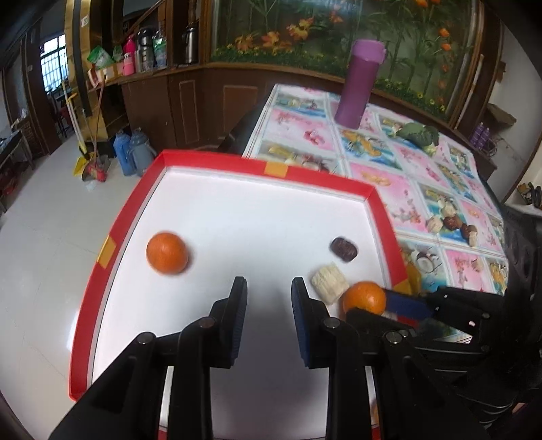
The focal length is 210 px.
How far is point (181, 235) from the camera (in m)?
0.17
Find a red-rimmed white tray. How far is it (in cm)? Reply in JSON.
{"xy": [318, 177], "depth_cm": 22.9}
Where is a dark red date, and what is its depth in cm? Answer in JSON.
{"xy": [344, 249], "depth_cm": 17.8}
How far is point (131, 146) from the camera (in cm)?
112.0
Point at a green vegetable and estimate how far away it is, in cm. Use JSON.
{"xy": [418, 134], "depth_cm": 40.7}
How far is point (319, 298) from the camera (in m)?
0.16
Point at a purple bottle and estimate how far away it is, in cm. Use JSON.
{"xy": [359, 83], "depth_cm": 32.1}
